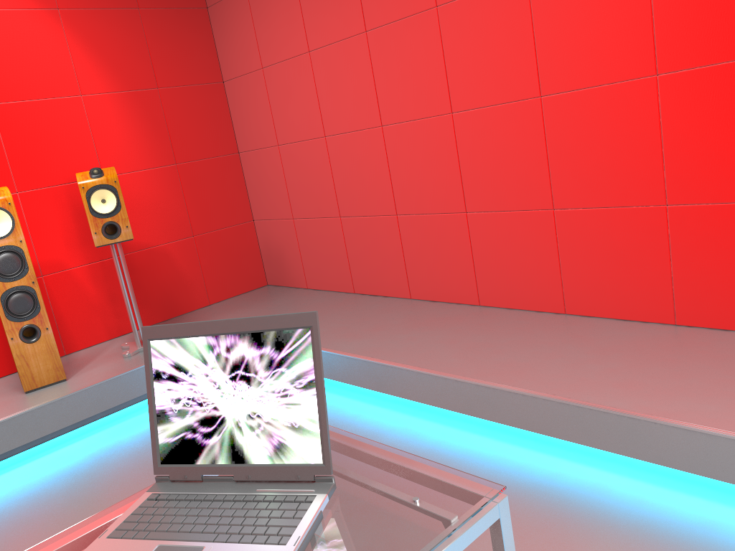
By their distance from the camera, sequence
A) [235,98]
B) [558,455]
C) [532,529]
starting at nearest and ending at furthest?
1. [532,529]
2. [558,455]
3. [235,98]

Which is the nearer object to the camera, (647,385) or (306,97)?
(647,385)

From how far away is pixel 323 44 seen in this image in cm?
366

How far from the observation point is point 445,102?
124 inches

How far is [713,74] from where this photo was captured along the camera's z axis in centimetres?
226

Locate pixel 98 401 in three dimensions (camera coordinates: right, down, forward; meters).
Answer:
(-1.36, 0.64, 3.23)

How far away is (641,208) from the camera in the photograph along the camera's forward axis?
8.48 ft

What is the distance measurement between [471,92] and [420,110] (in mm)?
343

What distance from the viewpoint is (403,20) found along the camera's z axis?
3193 mm

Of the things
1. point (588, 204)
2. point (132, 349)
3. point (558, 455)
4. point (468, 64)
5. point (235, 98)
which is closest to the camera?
point (558, 455)

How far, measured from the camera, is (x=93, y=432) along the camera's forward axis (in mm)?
3266

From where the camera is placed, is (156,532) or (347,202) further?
(347,202)

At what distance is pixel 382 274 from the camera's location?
3845 millimetres

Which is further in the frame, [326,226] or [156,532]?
[326,226]

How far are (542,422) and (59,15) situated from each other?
3.53 m

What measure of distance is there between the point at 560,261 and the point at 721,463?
128cm

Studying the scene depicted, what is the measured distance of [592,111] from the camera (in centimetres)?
262

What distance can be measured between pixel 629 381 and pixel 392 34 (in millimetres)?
2078

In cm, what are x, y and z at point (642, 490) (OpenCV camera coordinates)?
(87, 68, 201)

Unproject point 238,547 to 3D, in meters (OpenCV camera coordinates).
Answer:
(-0.18, 0.38, 0.89)

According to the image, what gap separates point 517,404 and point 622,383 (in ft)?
1.20

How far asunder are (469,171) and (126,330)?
2.43 meters

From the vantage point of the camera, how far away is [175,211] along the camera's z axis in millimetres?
4300
